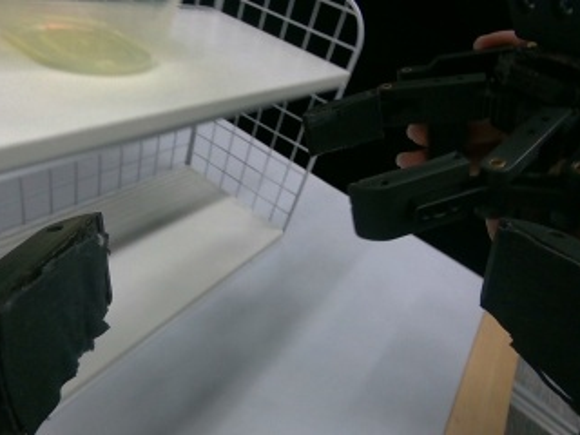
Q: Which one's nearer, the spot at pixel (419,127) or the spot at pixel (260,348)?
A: The spot at pixel (419,127).
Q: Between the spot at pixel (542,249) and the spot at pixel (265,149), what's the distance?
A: Approximately 0.572 m.
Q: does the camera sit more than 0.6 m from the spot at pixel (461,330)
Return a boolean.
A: False
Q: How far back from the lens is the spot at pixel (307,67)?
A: Approximately 0.321 m.
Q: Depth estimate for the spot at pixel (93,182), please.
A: Approximately 0.407 m.
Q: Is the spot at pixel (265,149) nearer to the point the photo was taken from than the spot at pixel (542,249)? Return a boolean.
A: False
